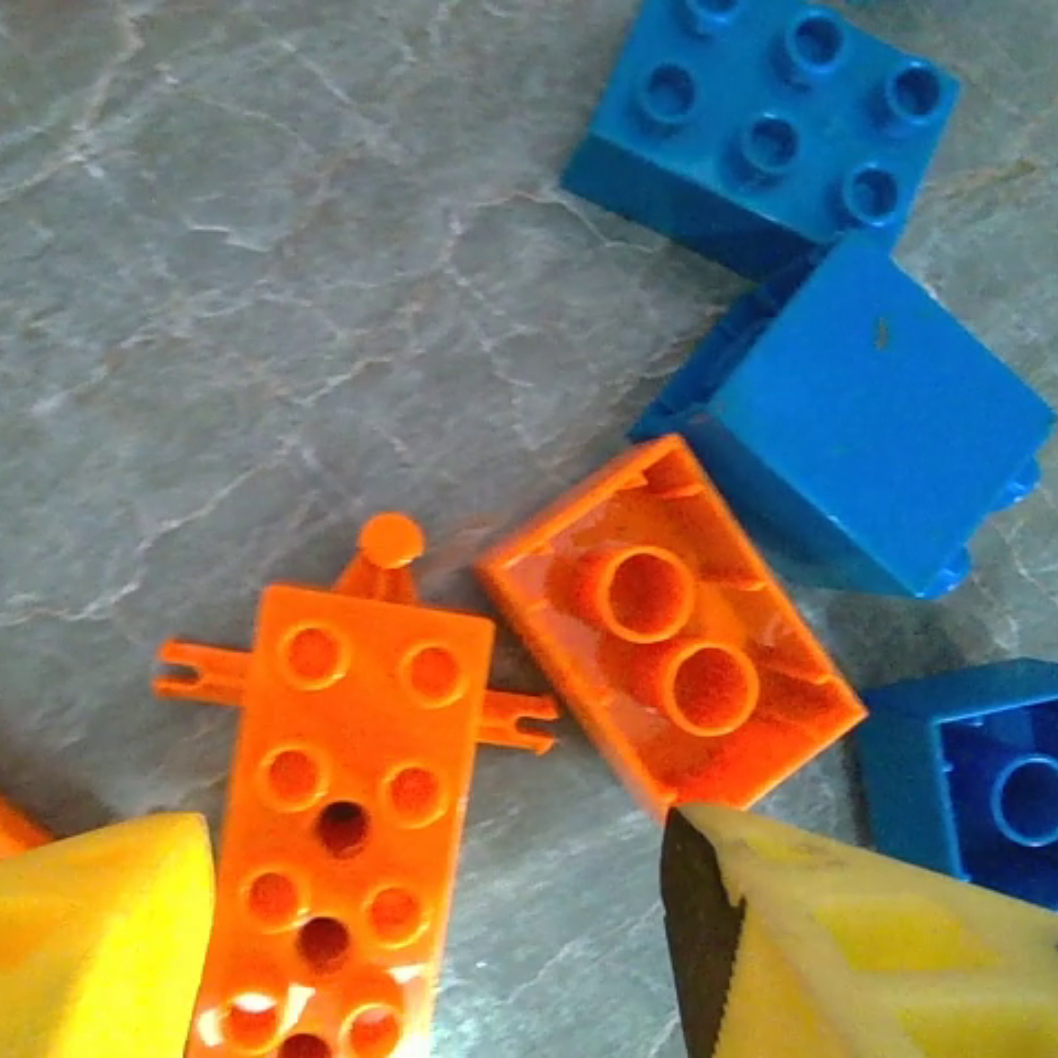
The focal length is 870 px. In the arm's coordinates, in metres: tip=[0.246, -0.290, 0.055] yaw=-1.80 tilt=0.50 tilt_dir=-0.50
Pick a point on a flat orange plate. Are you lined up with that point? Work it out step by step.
Flat orange plate: at (342, 814)
Where the gripper would land: (410, 800)
Offset right in the picture ≈ -0.008 m
Offset up in the picture ≈ -0.004 m
Picture right, in the arm's axes = (cos(yaw), sin(yaw)) = (cos(-1.80), sin(-1.80)) = (-0.227, -0.974)
Picture up, in the arm's axes = (-sin(yaw), cos(yaw)) = (0.974, -0.227)
Move = offset right · picture right + offset up · picture up = -0.008 · (-0.227, -0.974) + (-0.004) · (0.974, -0.227) = (-0.002, 0.009) m
Target = tip + move = (0.246, -0.290) + (-0.002, 0.009) = (0.244, -0.281) m
Distance to move = √((-0.002)² + 0.009²) = 0.009 m
Lined up (within 0.02 m)? 0.009 < 0.02, so yes
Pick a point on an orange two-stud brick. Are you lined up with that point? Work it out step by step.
Orange two-stud brick: at (673, 651)
Where the gripper would land: (410, 800)
Offset right in the picture ≈ 0.037 m
Offset up in the picture ≈ 0.019 m
Picture right, in the arm's axes = (cos(yaw), sin(yaw)) = (cos(-1.80), sin(-1.80)) = (-0.227, -0.974)
Picture up, in the arm's axes = (-sin(yaw), cos(yaw)) = (0.974, -0.227)
Move = offset right · picture right + offset up · picture up = 0.037 · (-0.227, -0.974) + 0.019 · (0.974, -0.227) = (0.010, -0.040) m
Target = tip + move = (0.246, -0.290) + (0.010, -0.040) = (0.256, -0.330) m
Distance to move = √(0.010² + (-0.040)²) = 0.041 m
Lined up (within 0.02 m)? 0.041 ≥ 0.02, so no
